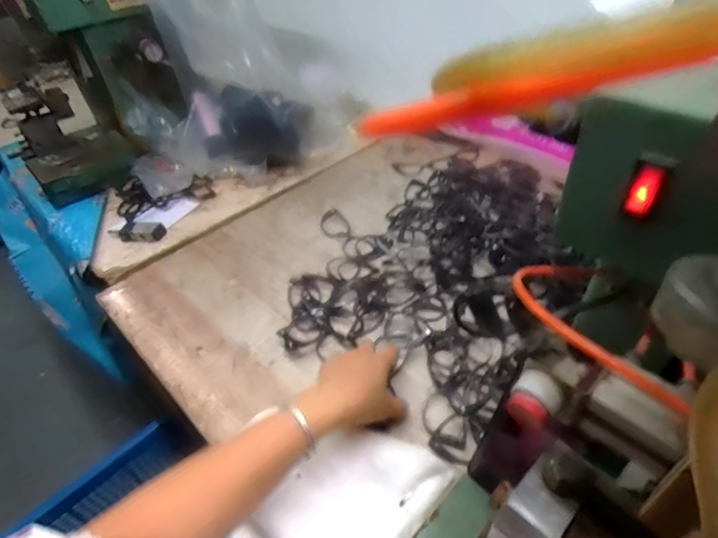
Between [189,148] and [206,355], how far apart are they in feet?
2.193

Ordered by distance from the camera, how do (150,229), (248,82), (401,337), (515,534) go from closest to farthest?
(515,534) → (401,337) → (150,229) → (248,82)

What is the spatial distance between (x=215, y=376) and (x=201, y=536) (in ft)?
0.890

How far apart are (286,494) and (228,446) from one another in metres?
0.113

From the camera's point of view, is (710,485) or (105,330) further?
(105,330)

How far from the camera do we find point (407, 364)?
0.601m

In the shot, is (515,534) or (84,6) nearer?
(515,534)

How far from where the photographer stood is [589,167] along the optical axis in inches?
8.10

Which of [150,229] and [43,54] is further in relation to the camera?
[43,54]

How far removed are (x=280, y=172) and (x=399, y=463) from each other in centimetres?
79.5

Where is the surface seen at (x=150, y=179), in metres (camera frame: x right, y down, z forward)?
(-0.518, -0.222, 1.056)

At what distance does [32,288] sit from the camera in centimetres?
134.7

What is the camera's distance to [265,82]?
1059 mm

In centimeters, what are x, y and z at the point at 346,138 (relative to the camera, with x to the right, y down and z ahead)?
(-3.4, -34.7, 112.9)

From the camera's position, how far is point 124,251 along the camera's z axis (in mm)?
888

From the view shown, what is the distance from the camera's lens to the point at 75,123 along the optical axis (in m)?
1.283

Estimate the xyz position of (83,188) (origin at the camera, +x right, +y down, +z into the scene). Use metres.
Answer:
(-0.689, -0.202, 1.066)

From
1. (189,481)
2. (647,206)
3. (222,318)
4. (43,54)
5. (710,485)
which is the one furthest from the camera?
(43,54)

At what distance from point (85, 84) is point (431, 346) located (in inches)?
49.81

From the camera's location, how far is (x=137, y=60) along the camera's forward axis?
39.83 inches

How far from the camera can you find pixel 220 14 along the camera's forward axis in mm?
1040

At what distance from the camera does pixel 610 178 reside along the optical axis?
20.1 cm

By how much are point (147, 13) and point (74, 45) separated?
0.213 m
